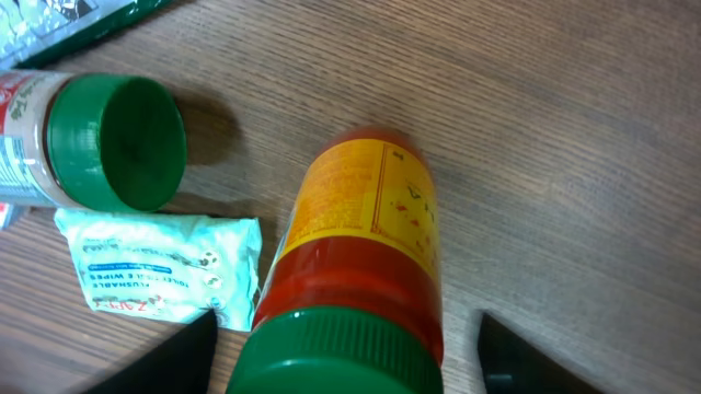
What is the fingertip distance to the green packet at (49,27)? Around 21.1cm to the green packet at (49,27).
